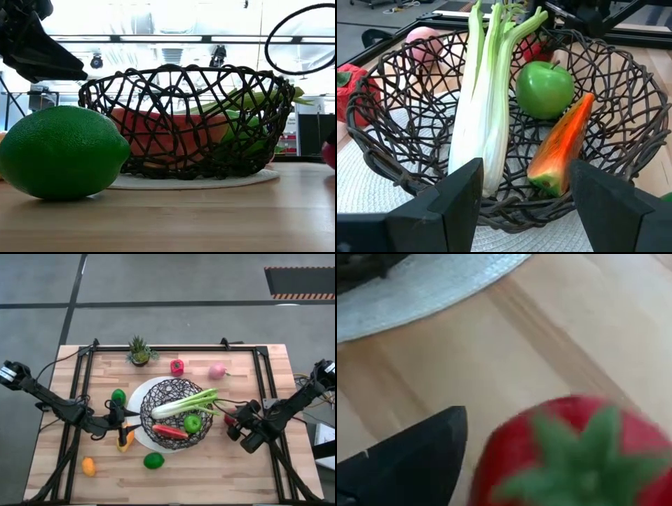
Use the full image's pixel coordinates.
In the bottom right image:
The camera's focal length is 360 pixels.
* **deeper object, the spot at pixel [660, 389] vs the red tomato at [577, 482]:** The spot at pixel [660, 389].
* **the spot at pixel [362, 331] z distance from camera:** 184 mm.
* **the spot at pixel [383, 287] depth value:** 193 mm.
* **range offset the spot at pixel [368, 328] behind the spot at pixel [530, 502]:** 77 mm.
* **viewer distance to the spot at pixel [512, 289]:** 197 mm.
